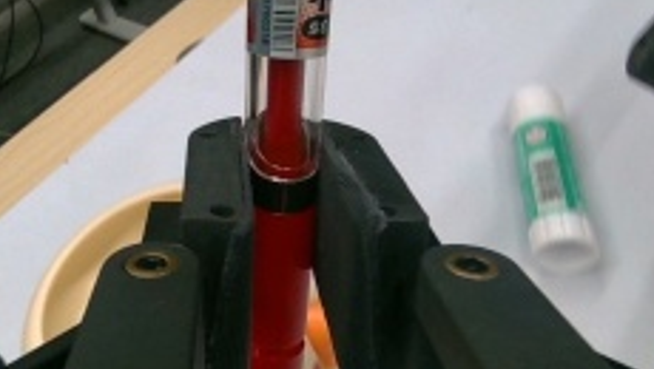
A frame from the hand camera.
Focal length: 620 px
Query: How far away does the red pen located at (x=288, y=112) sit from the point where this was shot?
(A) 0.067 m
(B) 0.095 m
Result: B
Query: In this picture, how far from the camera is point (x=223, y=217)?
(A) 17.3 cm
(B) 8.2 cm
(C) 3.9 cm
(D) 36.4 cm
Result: B
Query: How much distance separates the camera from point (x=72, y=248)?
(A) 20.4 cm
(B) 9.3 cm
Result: A
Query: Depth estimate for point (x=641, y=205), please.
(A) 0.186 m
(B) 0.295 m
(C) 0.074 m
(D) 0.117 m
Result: B
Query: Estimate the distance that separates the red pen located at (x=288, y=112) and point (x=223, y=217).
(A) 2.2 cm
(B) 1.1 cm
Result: A
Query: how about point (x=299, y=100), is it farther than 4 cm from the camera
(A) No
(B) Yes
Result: B
